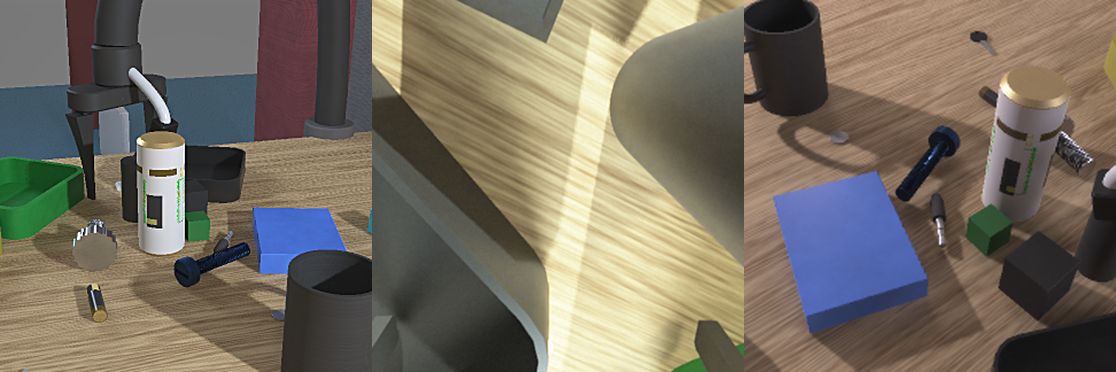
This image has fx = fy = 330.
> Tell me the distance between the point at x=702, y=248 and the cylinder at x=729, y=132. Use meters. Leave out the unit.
0.090
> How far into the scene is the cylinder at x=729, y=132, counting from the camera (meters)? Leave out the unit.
0.033
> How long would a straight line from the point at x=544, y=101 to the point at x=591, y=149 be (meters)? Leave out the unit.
0.020
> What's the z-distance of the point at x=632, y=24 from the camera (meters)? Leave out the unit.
0.091
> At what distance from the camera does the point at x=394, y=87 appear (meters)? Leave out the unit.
0.094
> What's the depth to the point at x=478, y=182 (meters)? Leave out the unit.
0.104
